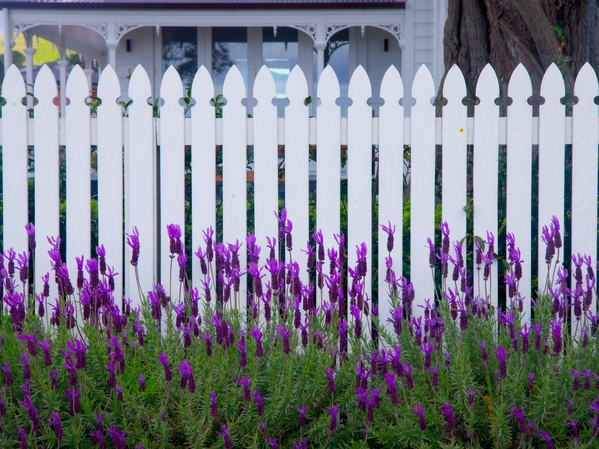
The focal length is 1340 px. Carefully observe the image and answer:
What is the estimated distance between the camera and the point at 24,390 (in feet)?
13.0

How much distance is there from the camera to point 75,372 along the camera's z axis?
412cm

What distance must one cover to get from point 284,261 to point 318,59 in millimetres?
15839

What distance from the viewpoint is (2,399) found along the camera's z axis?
3974 mm

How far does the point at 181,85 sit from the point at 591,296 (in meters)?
2.36

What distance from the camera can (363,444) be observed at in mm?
4050

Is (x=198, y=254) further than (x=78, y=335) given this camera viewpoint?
No

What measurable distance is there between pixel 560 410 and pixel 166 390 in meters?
1.25

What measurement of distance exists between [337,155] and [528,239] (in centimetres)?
97

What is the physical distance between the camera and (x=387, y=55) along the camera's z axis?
80.2 ft

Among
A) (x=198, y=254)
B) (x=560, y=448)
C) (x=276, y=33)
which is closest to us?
(x=560, y=448)

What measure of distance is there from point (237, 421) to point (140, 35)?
71.1ft

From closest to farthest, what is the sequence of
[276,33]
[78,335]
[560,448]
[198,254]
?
[560,448] → [198,254] → [78,335] → [276,33]

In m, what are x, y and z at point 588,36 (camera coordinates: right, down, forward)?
(1.68, -1.09, 7.77)

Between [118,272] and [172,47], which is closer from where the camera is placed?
[118,272]

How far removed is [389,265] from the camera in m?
5.44

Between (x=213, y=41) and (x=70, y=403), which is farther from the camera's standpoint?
(x=213, y=41)

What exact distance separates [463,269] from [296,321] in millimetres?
1119

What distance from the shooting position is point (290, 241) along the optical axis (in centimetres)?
525

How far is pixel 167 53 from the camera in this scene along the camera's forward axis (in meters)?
25.5

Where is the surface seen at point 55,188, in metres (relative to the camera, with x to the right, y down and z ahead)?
(-1.15, -0.17, 6.31)

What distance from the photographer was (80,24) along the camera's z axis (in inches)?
899

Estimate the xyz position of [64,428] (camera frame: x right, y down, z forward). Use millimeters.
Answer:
(-739, 641, 4212)
